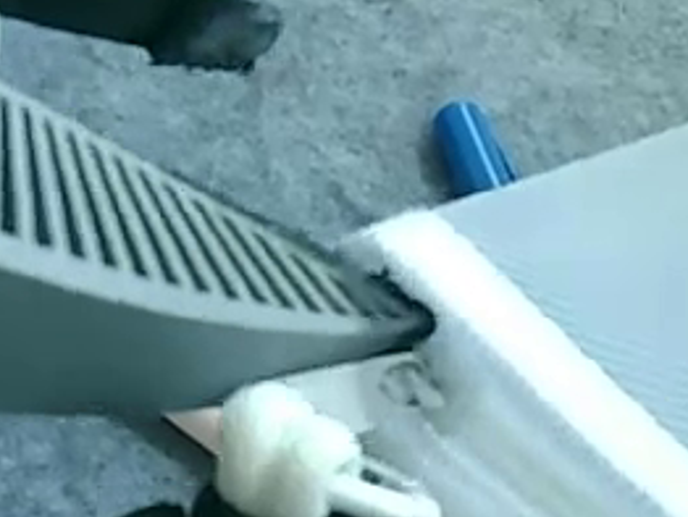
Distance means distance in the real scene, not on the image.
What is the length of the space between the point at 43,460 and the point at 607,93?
16.2 cm

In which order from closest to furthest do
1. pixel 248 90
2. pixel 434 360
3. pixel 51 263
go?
pixel 51 263 < pixel 434 360 < pixel 248 90

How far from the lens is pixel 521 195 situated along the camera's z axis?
259 millimetres

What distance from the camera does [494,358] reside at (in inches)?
5.62

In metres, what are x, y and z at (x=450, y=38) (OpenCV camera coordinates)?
(0.026, -0.054, 0.295)

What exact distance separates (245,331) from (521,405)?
0.134 feet

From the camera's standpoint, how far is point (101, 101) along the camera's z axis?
0.867ft

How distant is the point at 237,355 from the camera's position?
0.119 meters

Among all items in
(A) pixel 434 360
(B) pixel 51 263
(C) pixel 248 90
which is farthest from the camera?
(C) pixel 248 90

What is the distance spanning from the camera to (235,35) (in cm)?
16.9

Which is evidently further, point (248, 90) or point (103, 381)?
point (248, 90)

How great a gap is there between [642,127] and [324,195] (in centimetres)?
8.2

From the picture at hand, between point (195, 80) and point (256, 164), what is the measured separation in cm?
2.7

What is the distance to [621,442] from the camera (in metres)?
0.140

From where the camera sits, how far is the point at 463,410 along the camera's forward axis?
5.80 inches

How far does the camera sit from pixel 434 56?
290mm

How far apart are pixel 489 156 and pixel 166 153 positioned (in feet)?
0.231

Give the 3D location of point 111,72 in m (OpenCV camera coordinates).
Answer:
(-0.053, -0.042, 0.270)

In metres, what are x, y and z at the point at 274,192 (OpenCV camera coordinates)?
(-0.015, -0.014, 0.256)

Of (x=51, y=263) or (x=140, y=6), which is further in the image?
(x=140, y=6)

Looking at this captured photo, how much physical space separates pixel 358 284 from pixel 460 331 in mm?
14

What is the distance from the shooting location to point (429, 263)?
0.485 ft
